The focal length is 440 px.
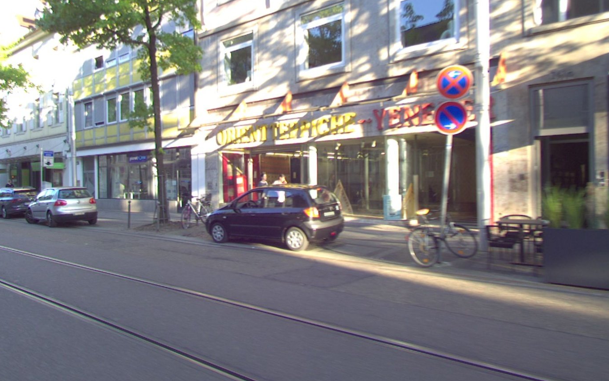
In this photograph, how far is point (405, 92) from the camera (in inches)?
508

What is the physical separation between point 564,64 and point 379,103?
479 cm

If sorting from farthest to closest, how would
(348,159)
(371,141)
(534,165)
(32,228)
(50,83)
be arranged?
(50,83) → (348,159) → (32,228) → (371,141) → (534,165)

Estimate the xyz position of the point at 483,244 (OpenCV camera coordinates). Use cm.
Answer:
(395, 118, 1046)

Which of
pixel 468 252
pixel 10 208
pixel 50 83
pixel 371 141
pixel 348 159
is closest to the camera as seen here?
pixel 468 252

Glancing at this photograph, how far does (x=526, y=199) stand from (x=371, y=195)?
8990 millimetres

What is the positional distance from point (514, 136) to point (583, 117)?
4.79 feet

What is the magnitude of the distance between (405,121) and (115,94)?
16.4 metres

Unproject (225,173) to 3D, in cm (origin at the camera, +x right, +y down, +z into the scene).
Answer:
(-345, -70, 1887)

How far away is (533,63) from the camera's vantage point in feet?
38.7

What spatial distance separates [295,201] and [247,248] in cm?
188

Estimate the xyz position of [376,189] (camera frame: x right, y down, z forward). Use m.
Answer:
(3.21, -0.06, 20.52)

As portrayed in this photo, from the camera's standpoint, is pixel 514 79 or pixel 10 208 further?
pixel 10 208

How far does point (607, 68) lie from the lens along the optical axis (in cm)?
1088

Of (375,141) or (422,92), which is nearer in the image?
(422,92)

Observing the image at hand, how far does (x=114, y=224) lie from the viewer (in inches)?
667

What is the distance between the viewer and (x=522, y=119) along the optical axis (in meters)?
11.9

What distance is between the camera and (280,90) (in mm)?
16341

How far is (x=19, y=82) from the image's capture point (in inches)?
903

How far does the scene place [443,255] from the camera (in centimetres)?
903

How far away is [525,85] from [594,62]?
142 cm

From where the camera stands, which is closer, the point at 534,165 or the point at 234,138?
the point at 534,165

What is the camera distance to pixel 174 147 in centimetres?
1969
